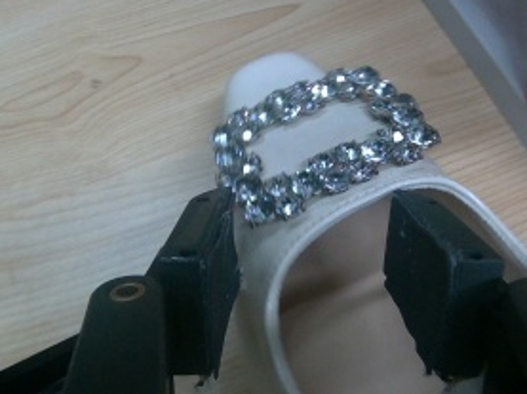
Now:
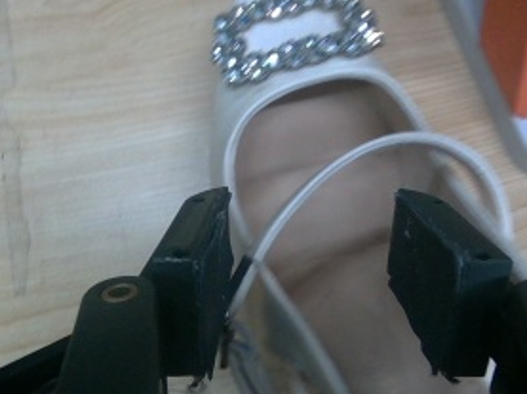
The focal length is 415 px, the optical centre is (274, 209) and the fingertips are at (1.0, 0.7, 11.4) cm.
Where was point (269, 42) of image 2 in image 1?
[292, 158]
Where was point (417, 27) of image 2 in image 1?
[444, 90]
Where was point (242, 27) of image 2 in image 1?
[249, 138]
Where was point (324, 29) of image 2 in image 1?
[357, 130]
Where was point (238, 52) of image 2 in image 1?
[254, 176]
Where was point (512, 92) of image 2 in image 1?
out of view
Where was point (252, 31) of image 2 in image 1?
[264, 142]
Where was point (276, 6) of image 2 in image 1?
[288, 106]
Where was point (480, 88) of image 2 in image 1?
out of view
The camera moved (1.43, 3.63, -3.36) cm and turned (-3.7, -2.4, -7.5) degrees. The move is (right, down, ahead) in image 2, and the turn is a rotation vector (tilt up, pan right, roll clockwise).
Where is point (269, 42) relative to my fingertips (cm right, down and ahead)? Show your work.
Match in image 1: (292, 158)
Lens distortion: small
Without the rotation = (292, 158) rotated by (3.7, 2.4, 7.5) degrees = (318, 134)
Shift in y = 134 - 42 = 92 px
Pixels from centre = 134 - 209 = -75 px
Depth = (focal length · move down - pixels from centre · move ahead) / shift = (415 · 3.63 - (-75) · (-3.36)) / 92 = (1506.45 - 252) / 92 = 1254.45 / 92 = 13.6 cm
Right of the camera = (x - centre x) · depth / focal length = (269 - 274) · 13.6 / 415 = -0.2 cm
Down from the camera = (y - centre y) · depth / focal length = (42 - 209) · 13.6 / 415 = -5.5 cm
Offset = (right, down, depth) - fingertips = (-0.2, -5.5, 13.6) - (1.0, 0.7, 11.4) = (-1.2, -6.2, 2.2) cm
Between the fingers? no
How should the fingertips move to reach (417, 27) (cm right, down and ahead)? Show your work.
Match in image 1: (444, 90)
Lens distortion: small
Without the rotation = (444, 90) rotated by (3.7, 2.4, 7.5) degrees = (485, 83)
Shift in x = 485 - 417 = 68 px
Pixels from centre = 485 - 274 = 211 px
Depth = (focal length · move right - pixels from centre · move ahead) / shift = (415 · 1.43 - 211 · (-3.36)) / 68 = (593.45 - (-708.96)) / 68 = 1302.41 / 68 = 19.2 cm
Right of the camera ≈ 6.7 cm
Down from the camera ≈ -8.5 cm
Offset = (right, down, depth) - fingertips = (6.7, -8.5, 19.2) - (1.0, 0.7, 11.4) = (5.7, -9.2, 7.8) cm
Between the fingers? no
